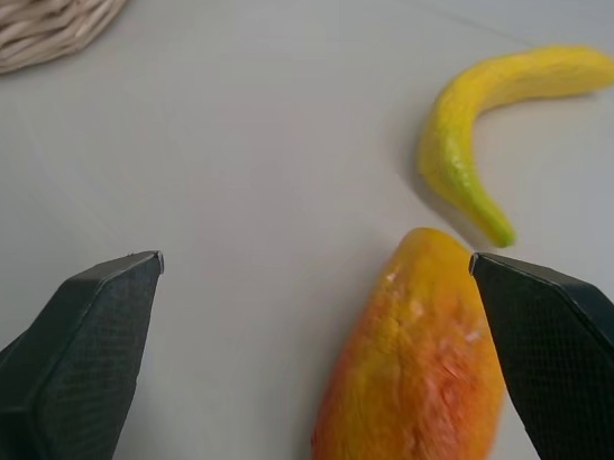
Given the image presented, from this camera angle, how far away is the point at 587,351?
0.218 ft

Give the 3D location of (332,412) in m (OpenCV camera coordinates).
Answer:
(0.008, 0.054, 0.132)

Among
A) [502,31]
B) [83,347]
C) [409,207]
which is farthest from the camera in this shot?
[502,31]

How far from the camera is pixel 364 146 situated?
22.5 cm

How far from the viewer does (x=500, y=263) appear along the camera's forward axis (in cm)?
9.3

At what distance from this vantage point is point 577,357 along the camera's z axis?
0.225ft

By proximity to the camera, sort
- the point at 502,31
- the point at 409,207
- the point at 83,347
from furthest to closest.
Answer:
the point at 502,31, the point at 409,207, the point at 83,347

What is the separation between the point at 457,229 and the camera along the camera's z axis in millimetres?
200

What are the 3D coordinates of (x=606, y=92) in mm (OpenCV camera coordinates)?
(172, -79, 260)

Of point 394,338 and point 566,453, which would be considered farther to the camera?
point 394,338

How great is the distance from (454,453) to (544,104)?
0.206 metres

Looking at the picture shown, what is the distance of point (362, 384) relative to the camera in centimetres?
13.0

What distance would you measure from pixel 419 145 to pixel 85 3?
183 millimetres

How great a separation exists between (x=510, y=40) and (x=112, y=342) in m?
0.295

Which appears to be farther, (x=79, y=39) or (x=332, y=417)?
(x=79, y=39)

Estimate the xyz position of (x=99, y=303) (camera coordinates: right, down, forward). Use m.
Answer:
(-0.033, 0.012, 0.068)

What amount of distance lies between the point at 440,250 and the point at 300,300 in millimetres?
57

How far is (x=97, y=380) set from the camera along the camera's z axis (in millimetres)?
66

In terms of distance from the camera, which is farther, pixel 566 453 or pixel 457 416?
pixel 457 416

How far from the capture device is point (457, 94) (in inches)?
8.14

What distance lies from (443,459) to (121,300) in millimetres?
92

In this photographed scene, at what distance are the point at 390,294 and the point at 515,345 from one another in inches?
2.44

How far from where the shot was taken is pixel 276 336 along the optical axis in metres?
0.167
